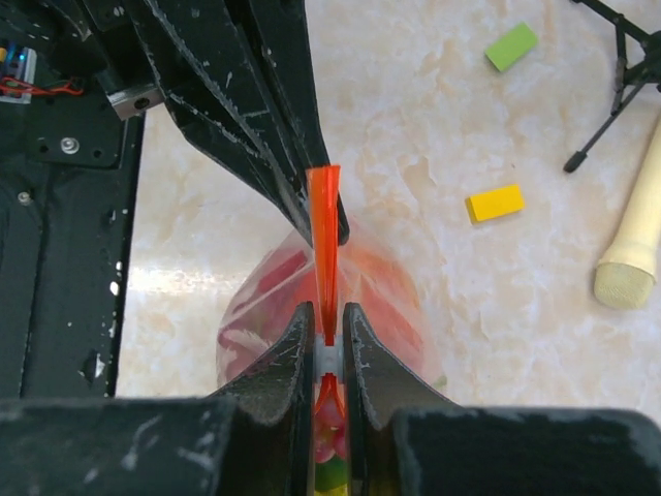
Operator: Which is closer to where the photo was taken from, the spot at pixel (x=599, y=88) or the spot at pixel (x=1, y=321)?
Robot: spot at pixel (x=1, y=321)
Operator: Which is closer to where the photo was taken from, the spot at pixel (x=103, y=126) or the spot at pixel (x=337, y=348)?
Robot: spot at pixel (x=337, y=348)
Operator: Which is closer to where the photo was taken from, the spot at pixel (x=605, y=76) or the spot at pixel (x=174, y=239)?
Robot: spot at pixel (x=174, y=239)
